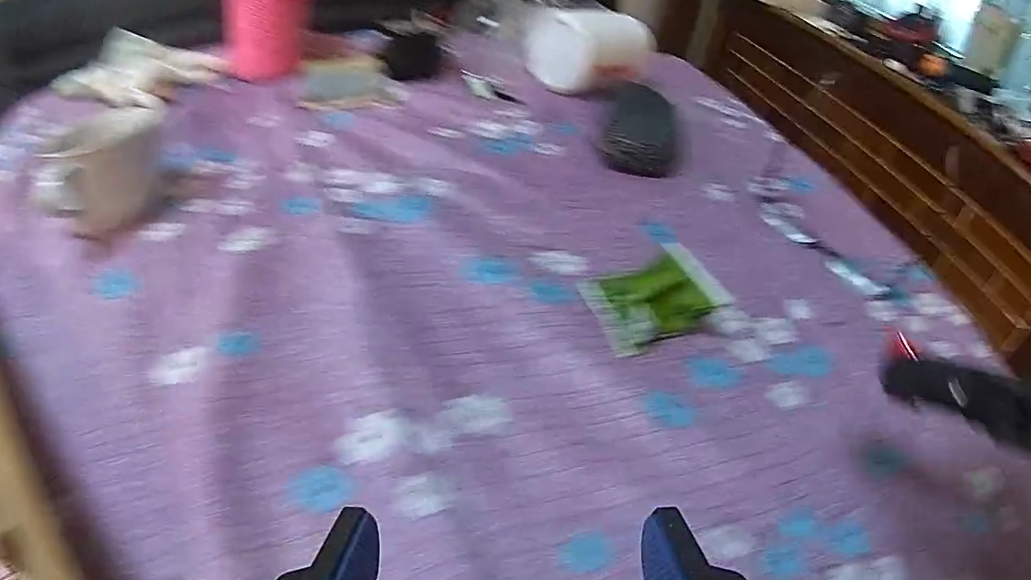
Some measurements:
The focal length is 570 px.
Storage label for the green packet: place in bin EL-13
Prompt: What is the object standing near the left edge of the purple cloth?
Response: A pale mug

Prompt: Width across the green snack packet near 653,300, please.
Response: About 0.041 m, judging by the image.

Prompt: depth of the green snack packet near 653,300
Response: Depth: 0.290 m.

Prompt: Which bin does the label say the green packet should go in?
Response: Bin EL-13

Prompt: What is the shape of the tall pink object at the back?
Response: It is an upright cylinder.

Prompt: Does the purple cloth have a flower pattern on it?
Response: Yes, it does

